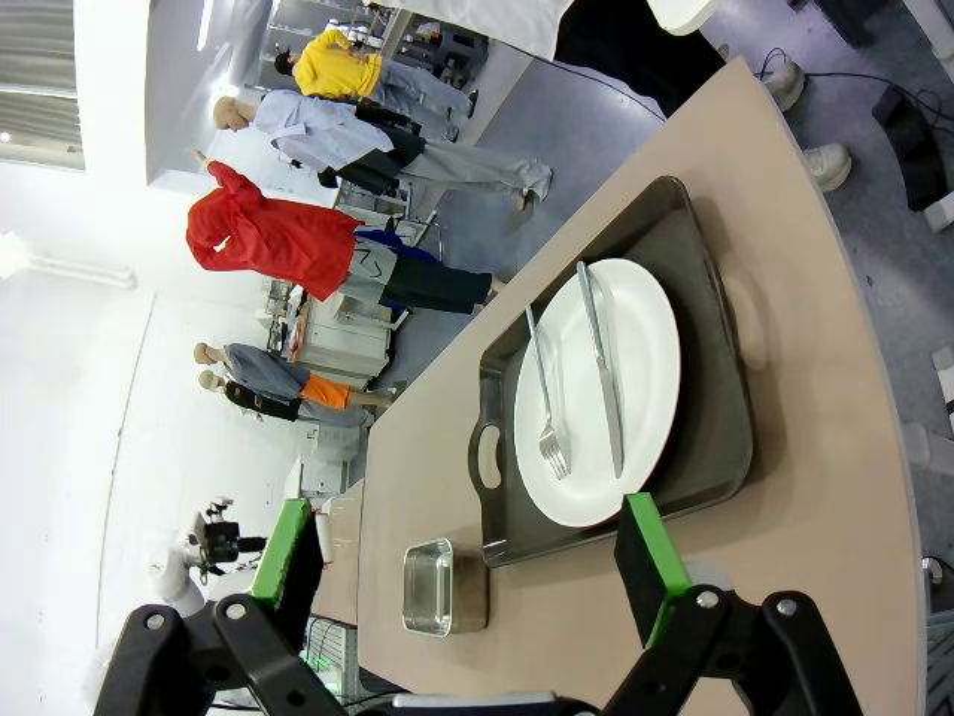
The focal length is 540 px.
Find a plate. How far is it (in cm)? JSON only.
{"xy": [637, 321], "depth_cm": 46.6}
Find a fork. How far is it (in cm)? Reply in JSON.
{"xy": [552, 451], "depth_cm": 54.2}
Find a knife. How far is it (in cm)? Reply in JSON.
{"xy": [611, 399], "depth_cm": 47.7}
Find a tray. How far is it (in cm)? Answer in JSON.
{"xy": [704, 466], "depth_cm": 37.9}
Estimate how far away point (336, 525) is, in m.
2.377
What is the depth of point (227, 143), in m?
4.448
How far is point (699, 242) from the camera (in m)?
0.404
